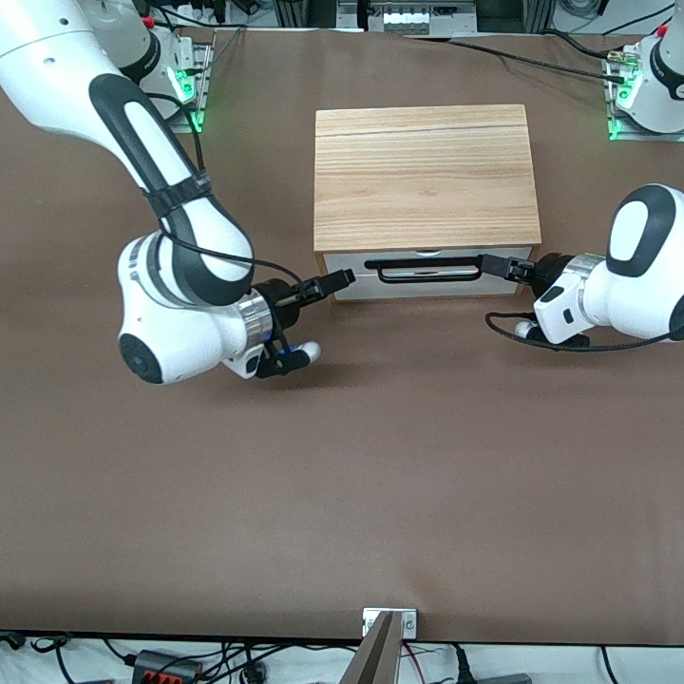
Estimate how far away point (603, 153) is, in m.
1.241
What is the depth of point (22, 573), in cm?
99.2
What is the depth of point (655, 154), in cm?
124.2
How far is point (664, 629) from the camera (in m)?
0.956
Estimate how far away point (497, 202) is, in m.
0.965
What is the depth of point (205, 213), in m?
0.665
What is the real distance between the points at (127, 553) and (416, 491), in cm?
47.7
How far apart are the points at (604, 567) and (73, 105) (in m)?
0.960
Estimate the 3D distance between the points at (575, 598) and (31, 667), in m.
0.847
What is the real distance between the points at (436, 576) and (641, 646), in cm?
33.1
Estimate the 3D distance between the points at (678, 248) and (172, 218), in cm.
54.7
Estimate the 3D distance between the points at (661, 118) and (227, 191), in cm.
87.0
